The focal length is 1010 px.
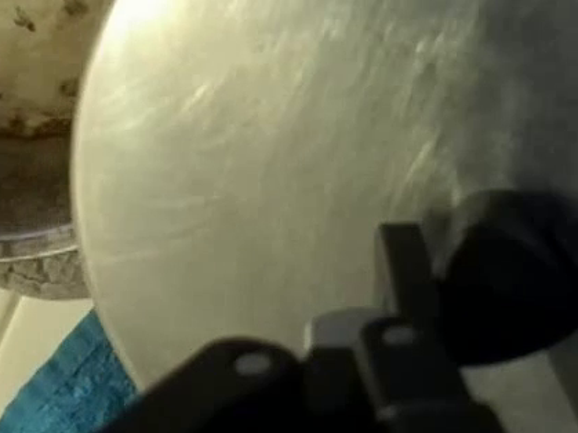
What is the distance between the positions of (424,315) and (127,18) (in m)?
0.068

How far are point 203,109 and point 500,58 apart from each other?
0.048 metres

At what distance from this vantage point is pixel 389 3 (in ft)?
0.509

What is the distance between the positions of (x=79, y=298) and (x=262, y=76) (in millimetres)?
181

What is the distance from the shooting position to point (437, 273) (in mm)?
157

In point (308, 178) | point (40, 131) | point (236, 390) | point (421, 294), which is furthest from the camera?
point (40, 131)

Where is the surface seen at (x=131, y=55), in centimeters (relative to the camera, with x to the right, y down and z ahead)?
(-2.5, -2.6, 16.3)

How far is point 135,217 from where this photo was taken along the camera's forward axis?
0.567 ft

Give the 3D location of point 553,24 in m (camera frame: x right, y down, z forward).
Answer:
(0.041, -0.030, 0.154)

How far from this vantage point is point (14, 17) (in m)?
0.277

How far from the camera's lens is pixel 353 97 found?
16.1cm

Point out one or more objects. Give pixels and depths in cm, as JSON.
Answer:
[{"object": "black knob", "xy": [515, 302], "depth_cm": 14.5}]

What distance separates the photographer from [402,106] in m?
0.161

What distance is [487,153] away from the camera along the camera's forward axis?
16.2cm

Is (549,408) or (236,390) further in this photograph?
(549,408)

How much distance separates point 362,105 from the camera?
161 millimetres

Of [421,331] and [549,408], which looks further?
[549,408]
